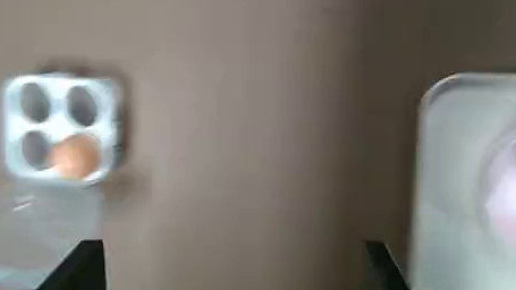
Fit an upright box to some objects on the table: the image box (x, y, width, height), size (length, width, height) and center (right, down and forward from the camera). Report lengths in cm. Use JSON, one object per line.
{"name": "egg carton", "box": [1, 72, 121, 114], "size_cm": [11.3, 10.5, 2.9], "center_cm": [-18.8, -1.8, 43.1]}

